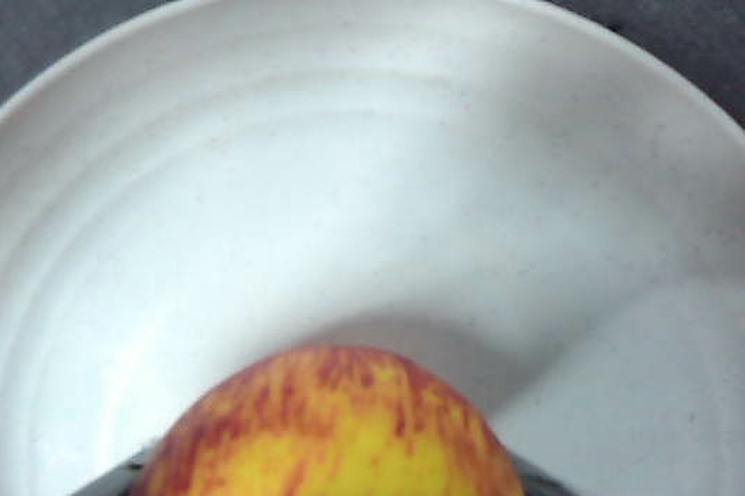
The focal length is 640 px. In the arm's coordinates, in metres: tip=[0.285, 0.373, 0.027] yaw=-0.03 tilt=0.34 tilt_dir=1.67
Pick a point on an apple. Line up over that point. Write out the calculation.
Apple: at (334, 492)
Going straight down, the gripper lands at: (324, 461)
Error right in the image ≈ 0.003 m
Error up in the image ≈ 0.009 m, after correcting for the viewing angle (in raw pixels, the point is below the landing spot)
Image right, in the arm's axes = (cos(yaw), sin(yaw)) = (cos(-0.03), sin(-0.03)) = (1.000, -0.030)
Image up, in the arm's axes = (-sin(yaw), cos(yaw)) = (0.030, 1.000)
Move = error right * image right + error up * image up = 0.003 * (1.000, -0.030) + 0.009 * (0.030, 1.000) = (0.003, 0.009) m
Target = tip + move = (0.285, 0.373) + (0.003, 0.009) = (0.288, 0.382) m
Length of the move = sqrt(0.003^2 + 0.009^2) = 0.009 m
Lined up already (within 0.02 m)? 0.009 < 0.02, so yes
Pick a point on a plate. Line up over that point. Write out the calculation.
Plate: at (476, 187)
Going straight down, the gripper lands at: (324, 461)
Error right in the image ≈ 0.029 m
Error up in the image ≈ 0.057 m
Image right, in the arm's axes = (cos(yaw), sin(yaw)) = (cos(-0.03), sin(-0.03)) = (1.000, -0.030)
Image up, in the arm's axes = (-sin(yaw), cos(yaw)) = (0.030, 1.000)
Move = error right * image right + error up * image up = 0.029 * (1.000, -0.030) + 0.057 * (0.030, 1.000) = (0.031, 0.056) m
Target = tip + move = (0.285, 0.373) + (0.031, 0.056) = (0.316, 0.429) m
Length of the move = sqrt(0.031^2 + 0.056^2) = 0.064 m
Lined up already (within 0.02 m)? 0.064 >= 0.02, so no
